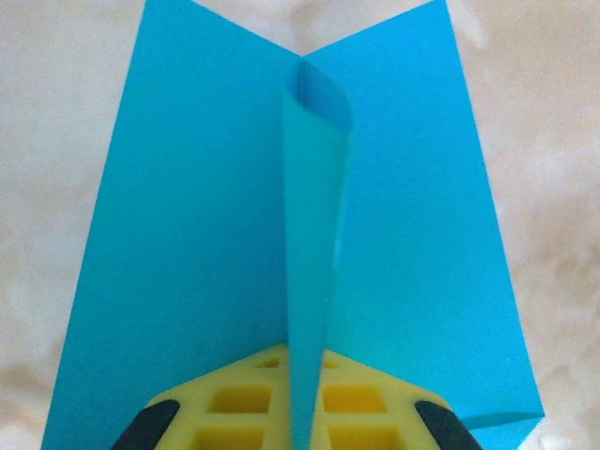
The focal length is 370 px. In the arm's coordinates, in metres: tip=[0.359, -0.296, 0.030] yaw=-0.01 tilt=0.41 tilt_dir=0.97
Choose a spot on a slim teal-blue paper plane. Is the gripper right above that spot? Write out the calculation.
Slim teal-blue paper plane: pixel (187, 244)
Going straight down, the gripper lands at: (284, 339)
Gap right in the image ≈ -0.026 m
Gap up in the image ≈ 0.031 m
Image right, in the arm's axes = (cos(yaw), sin(yaw)) = (cos(-0.01), sin(-0.01)) = (1.000, -0.010)
Image up, in the arm's axes = (-sin(yaw), cos(yaw)) = (0.010, 1.000)
Move = gap right * image right + gap up * image up = -0.026 * (1.000, -0.010) + 0.031 * (0.010, 1.000) = (-0.026, 0.031) m
Goal = tip + move = (0.359, -0.296) + (-0.026, 0.031) = (0.333, -0.265) m
Length of the move = sqrt((-0.026)^2 + 0.031^2) = 0.040 m
Lined up (within 0.02 m)? 0.040 >= 0.02, so no
